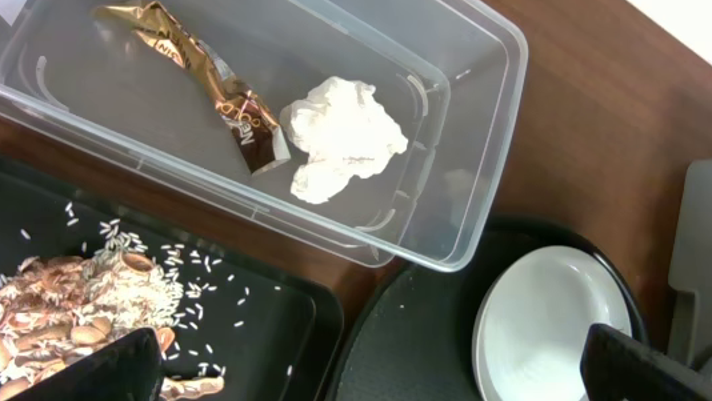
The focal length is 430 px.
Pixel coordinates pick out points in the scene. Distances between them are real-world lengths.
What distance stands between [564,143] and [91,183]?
435 mm

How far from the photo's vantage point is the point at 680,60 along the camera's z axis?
537mm

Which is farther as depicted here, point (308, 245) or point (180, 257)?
point (308, 245)

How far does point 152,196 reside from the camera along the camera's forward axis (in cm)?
31.3

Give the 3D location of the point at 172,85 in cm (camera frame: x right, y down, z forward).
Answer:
(-13.5, -8.4, 32.3)

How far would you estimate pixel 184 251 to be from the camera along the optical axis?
31.4 centimetres

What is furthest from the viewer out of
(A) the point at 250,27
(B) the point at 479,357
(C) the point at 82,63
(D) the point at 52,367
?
(B) the point at 479,357

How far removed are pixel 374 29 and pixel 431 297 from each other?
239mm

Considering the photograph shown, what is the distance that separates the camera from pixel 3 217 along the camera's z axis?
0.920ft

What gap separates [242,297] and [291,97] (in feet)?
0.527

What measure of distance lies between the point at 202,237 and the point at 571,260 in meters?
0.340

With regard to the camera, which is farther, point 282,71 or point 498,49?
point 282,71

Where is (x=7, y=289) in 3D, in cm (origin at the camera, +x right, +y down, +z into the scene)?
(-21.3, 5.5, 27.3)

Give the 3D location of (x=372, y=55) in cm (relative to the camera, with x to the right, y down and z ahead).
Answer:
(1.5, -12.8, 38.0)

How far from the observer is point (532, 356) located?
1.331 feet

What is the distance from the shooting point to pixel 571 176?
1.485ft

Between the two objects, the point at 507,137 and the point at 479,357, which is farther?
the point at 479,357

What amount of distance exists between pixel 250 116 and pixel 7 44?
6.34 inches

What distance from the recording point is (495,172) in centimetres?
28.9

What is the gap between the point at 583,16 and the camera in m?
0.484

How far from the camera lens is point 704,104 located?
0.546 m

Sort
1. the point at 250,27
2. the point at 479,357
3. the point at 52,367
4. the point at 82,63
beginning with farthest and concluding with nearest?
the point at 479,357, the point at 250,27, the point at 82,63, the point at 52,367

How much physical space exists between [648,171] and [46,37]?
0.596 m
